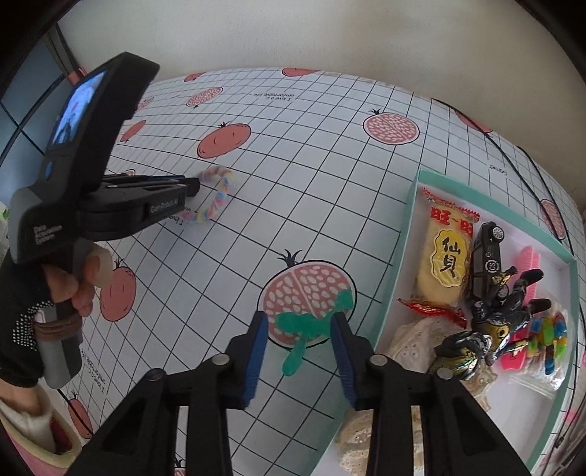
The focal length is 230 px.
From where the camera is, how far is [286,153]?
8.27 inches

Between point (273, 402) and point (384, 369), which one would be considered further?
point (273, 402)

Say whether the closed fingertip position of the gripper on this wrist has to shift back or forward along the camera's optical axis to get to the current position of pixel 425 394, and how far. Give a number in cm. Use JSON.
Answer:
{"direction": "back", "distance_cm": 6.7}

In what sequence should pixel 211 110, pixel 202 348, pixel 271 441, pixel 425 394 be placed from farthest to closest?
pixel 211 110
pixel 202 348
pixel 271 441
pixel 425 394

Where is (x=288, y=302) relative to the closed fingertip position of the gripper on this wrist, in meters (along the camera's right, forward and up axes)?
(-0.007, 0.028, 0.005)

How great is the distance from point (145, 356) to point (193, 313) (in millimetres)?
69

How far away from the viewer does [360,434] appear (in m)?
0.088

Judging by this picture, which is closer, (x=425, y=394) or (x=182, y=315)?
(x=425, y=394)

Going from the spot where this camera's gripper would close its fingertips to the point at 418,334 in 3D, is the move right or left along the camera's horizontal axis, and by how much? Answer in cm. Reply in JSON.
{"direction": "right", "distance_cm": 6.9}

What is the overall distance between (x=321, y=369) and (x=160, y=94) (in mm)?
644

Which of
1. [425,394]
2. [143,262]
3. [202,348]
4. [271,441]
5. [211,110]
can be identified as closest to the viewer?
[425,394]

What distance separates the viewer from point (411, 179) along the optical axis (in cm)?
18.1

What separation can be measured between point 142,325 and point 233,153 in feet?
0.652

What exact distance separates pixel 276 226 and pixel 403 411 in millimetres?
156

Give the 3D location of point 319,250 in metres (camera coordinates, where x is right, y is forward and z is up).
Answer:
(0.016, 0.168, 0.006)

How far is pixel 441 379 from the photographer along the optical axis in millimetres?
61

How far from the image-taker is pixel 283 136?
0.221 metres

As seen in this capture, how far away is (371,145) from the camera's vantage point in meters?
0.201

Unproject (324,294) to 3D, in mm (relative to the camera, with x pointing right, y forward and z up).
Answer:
(19, 156, -26)

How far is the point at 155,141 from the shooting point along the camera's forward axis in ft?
0.890

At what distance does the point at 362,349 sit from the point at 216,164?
22.6cm

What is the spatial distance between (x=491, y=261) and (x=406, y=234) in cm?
6.9

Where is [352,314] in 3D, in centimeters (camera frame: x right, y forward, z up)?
(3.8, 14.8, -3.9)

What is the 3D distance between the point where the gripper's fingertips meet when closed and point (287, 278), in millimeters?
42

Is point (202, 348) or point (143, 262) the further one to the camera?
point (143, 262)

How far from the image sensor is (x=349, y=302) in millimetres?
151

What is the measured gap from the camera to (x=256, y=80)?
29.6 centimetres
